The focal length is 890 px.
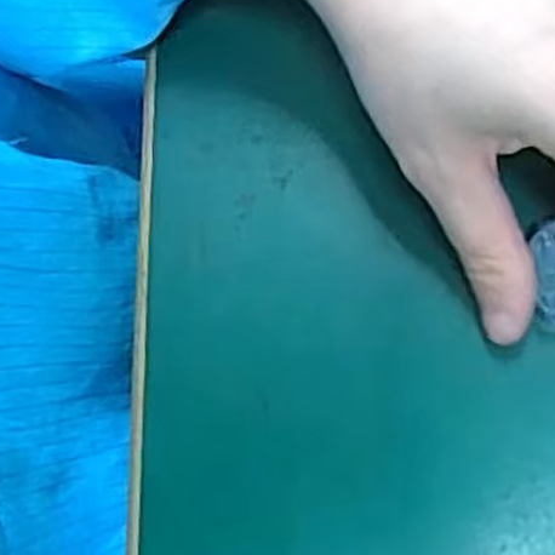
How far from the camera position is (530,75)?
0.616ft

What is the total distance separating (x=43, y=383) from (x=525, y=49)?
0.522 feet

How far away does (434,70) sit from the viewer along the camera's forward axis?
19.9 cm

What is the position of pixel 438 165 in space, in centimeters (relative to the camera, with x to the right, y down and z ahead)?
(3.9, -2.7, 21.4)

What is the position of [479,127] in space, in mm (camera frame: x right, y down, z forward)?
(47, -35, 203)

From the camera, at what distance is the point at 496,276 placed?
22.6cm

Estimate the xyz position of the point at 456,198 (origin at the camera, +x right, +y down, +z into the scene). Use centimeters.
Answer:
(4.4, -2.0, 21.7)

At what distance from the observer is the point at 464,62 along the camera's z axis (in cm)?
19.4

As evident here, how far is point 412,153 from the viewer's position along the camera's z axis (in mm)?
215

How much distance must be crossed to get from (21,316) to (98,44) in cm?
8.2

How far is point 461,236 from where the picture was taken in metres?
0.223

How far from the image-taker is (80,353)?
269mm

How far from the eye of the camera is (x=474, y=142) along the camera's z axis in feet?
0.688

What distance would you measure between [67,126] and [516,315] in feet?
0.561

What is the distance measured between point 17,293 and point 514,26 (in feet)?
0.482

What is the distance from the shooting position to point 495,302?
0.751ft
